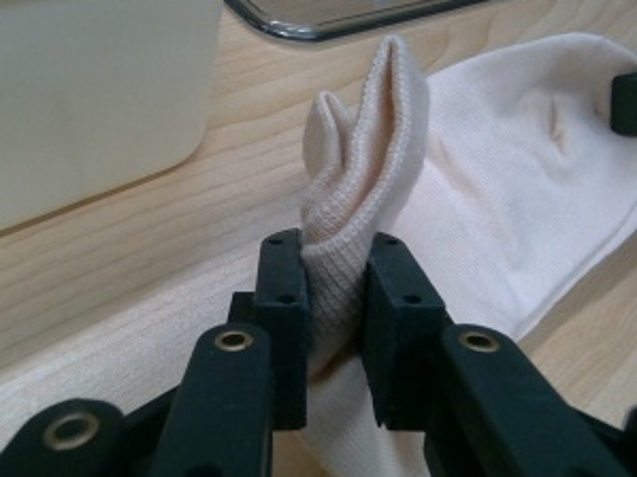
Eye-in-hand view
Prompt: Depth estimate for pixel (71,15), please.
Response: It's roughly 97 millimeters from the lens.

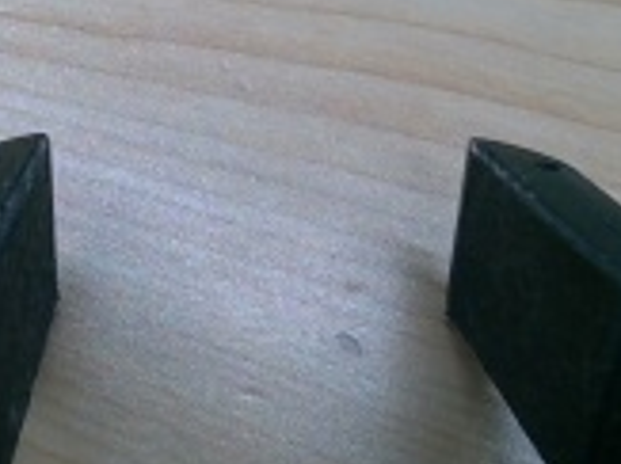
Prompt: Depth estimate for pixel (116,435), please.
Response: It's roughly 98 millimeters from the lens.

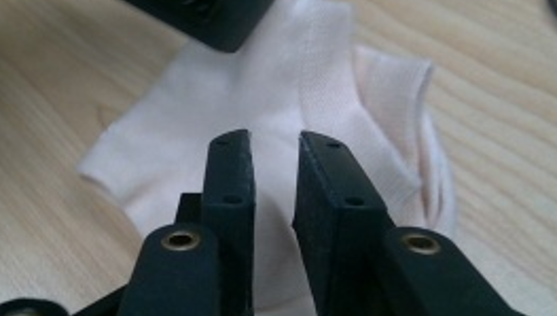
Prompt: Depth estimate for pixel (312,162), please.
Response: It's roughly 87 millimeters from the lens.

